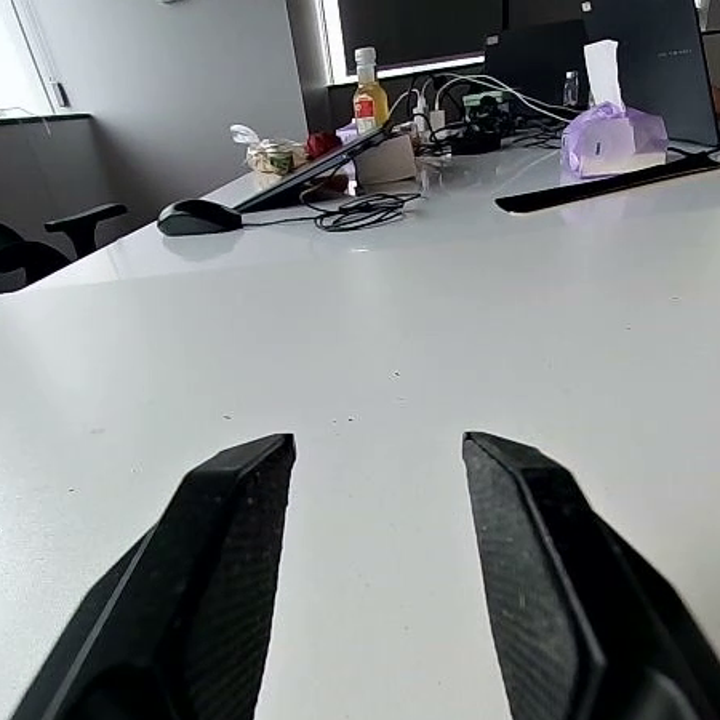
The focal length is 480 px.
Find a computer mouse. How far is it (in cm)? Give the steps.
Location: (202, 216)
Edge pixels: (157, 219), (238, 214)
Apparent size = √((238 - 157)² + (219 - 214)²) = 81 px
Physical size ≈ 10.5 cm
Depth = focal length · physical size / apparent size = 480 · 10.5 / 81 = 62.2 cm
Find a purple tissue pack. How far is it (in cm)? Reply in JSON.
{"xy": [612, 133], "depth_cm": 53.3}
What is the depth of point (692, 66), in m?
0.599
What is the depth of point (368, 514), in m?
0.158
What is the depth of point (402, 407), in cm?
21.0
